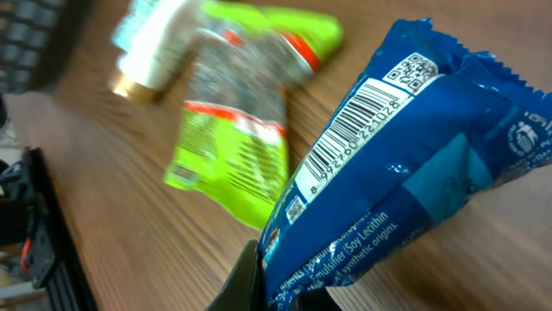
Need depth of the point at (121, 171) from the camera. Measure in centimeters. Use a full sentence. In camera coordinates, the point at (121, 171) has a depth of 35.9 centimeters.
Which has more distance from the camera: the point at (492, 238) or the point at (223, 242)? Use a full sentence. In this photo, of the point at (223, 242) and the point at (492, 238), the more distant one is the point at (223, 242).
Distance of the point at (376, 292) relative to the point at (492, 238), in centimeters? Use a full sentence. Between the point at (492, 238) and the point at (376, 292), the distance is 7.6 centimeters.
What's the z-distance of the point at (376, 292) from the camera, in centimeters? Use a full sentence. From where the picture was taken, the point at (376, 292) is about 18.5 centimeters away.
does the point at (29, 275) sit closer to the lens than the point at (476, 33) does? no
